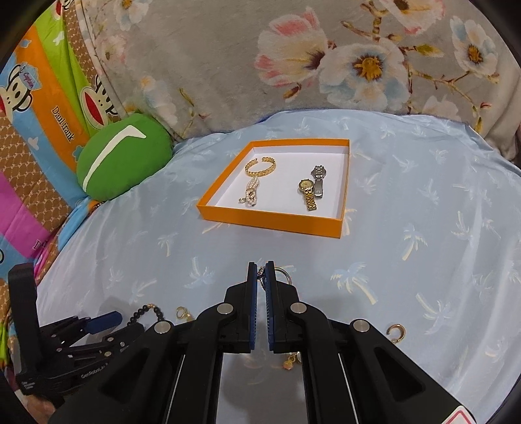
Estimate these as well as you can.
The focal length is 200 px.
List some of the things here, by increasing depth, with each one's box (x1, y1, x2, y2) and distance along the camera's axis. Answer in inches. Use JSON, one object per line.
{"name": "gold jewelry piece", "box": [283, 352, 302, 371], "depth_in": 5.5}
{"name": "gold jewelry piece", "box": [176, 306, 194, 322], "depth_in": 7.6}
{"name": "black bead bracelet", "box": [127, 304, 164, 326], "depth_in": 7.8}
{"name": "gold wristwatch", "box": [299, 179, 317, 211], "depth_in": 11.3}
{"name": "orange box", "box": [197, 138, 350, 238], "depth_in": 11.4}
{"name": "silver wristwatch", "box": [311, 165, 326, 198], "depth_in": 12.2}
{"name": "green pillow", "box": [77, 113, 172, 201], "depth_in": 19.3}

